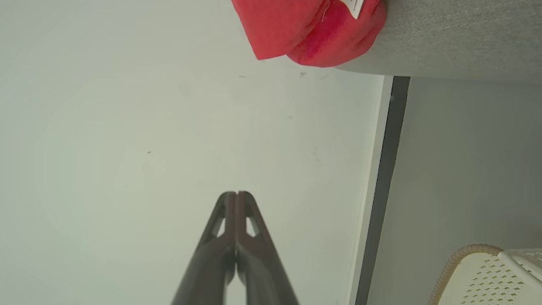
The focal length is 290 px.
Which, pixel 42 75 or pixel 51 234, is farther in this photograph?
pixel 51 234

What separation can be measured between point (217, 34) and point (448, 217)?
0.58m

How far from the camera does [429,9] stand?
0.20 meters

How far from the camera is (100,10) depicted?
0.52 meters

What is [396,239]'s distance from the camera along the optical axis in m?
0.74

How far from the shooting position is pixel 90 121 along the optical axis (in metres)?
0.56

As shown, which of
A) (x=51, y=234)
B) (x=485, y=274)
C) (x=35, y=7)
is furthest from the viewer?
(x=51, y=234)

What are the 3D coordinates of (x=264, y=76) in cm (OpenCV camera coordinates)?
(-1.7, -15.5, 61.4)

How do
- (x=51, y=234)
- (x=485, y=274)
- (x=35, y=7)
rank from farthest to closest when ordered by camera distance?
(x=51, y=234), (x=35, y=7), (x=485, y=274)

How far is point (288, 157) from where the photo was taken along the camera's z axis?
26.75 inches

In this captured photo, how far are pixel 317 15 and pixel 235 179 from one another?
0.48 metres

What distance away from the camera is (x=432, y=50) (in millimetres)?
235

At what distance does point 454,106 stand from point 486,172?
0.14 m

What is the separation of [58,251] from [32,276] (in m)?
0.10

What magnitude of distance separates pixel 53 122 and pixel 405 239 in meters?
0.83

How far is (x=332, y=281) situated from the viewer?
2.721 feet

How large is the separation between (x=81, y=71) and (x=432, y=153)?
28.25 inches

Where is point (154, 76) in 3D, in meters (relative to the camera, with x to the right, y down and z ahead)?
(-0.232, -0.149, 0.568)

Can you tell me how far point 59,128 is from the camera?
21.70 inches

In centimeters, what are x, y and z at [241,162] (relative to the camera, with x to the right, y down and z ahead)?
(-7.2, 2.2, 65.8)

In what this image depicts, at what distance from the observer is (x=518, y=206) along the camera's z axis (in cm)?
45.4

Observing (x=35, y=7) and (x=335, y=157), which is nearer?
(x=35, y=7)

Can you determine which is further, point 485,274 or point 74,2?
point 74,2
